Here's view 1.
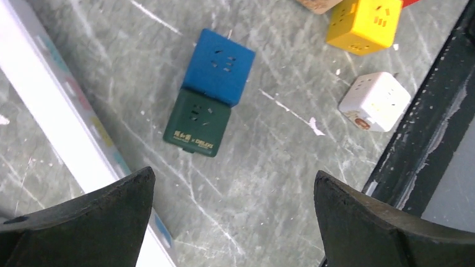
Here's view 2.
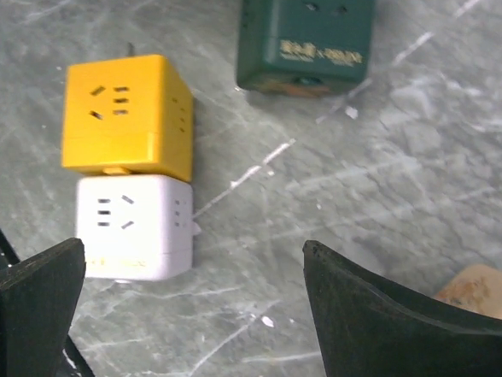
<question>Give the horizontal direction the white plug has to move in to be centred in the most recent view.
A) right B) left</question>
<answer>A)</answer>
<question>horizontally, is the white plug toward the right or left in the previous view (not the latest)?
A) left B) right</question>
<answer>B)</answer>
